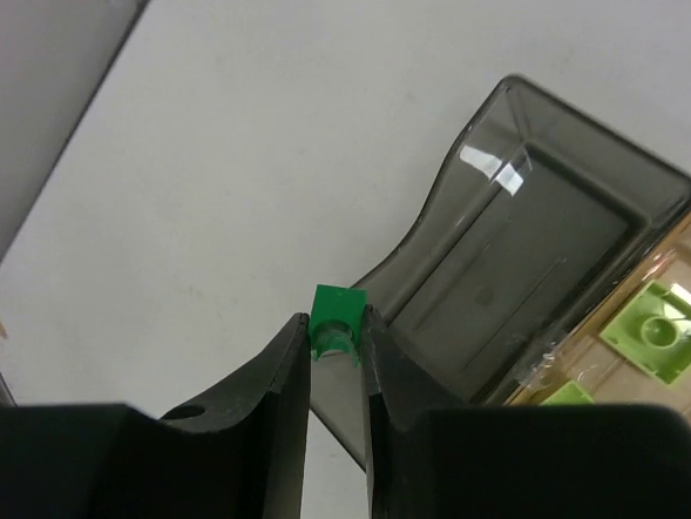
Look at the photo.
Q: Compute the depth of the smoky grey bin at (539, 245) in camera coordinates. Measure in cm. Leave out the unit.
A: 22.4
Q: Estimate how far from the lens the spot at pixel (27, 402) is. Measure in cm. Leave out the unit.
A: 40.0
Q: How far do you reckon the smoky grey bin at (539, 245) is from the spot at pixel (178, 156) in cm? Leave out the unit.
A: 25.7
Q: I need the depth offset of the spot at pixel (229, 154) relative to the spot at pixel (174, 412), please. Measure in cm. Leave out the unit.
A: 24.7
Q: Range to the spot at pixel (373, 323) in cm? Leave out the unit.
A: 12.8
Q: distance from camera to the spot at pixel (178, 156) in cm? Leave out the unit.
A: 34.3
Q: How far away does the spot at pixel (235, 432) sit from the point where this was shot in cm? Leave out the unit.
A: 5.6
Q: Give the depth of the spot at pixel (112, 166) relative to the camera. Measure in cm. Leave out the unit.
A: 37.6
